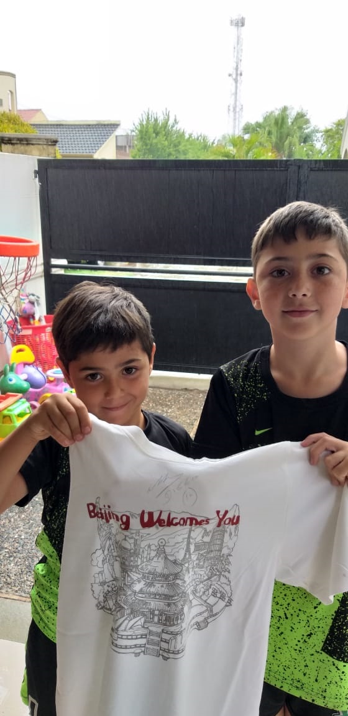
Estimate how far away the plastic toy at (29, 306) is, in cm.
327.1
